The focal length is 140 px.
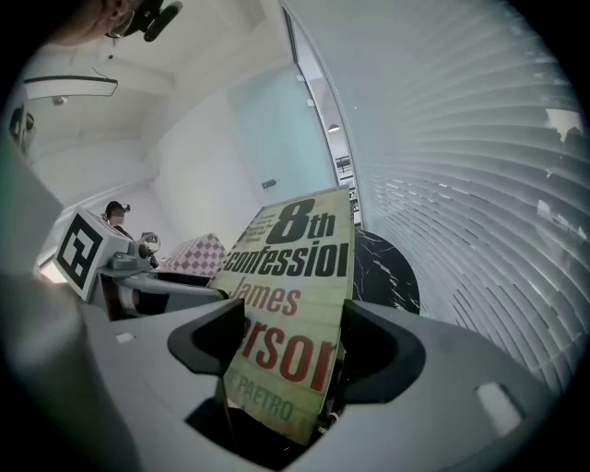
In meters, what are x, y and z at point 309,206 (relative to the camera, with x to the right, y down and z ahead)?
(0.014, -0.027, 0.141)

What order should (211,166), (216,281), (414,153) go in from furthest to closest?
(211,166)
(414,153)
(216,281)

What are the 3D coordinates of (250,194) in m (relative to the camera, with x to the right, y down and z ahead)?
(-0.614, -0.512, 1.799)

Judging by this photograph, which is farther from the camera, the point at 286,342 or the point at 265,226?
the point at 265,226

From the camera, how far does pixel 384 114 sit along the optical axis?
26.2 centimetres

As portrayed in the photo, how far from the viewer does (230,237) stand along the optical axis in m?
2.16

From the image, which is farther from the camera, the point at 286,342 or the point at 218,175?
the point at 218,175

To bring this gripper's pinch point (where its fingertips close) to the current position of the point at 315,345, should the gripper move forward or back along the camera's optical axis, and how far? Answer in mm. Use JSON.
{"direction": "back", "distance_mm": 44}

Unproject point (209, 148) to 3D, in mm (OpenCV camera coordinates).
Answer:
(-1160, -1134, 1541)

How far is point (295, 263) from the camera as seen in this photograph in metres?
0.11

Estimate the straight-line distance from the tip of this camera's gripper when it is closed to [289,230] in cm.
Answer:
6.1

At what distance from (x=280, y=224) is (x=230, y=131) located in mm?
1974

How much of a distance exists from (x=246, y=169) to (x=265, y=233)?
5.935 ft

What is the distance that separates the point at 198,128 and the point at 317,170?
68.19 inches

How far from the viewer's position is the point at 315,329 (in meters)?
0.07

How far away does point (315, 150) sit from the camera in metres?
1.48

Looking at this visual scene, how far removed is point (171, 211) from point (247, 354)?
3030 mm

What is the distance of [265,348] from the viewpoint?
70 millimetres

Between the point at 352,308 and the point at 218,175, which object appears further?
the point at 218,175

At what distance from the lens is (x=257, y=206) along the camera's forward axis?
1.87 metres

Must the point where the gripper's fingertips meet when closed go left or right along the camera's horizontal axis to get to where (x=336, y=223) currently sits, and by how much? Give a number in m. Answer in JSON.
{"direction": "right", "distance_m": 0.041}

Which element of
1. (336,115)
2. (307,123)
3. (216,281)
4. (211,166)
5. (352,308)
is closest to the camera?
(352,308)

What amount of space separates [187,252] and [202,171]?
121.1 centimetres

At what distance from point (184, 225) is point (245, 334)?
2865 mm

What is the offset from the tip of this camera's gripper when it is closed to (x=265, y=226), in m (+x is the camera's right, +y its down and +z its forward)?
(-0.027, -0.060, 0.044)

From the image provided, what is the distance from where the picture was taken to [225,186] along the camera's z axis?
1.77 metres

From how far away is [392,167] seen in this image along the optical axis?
0.35 meters
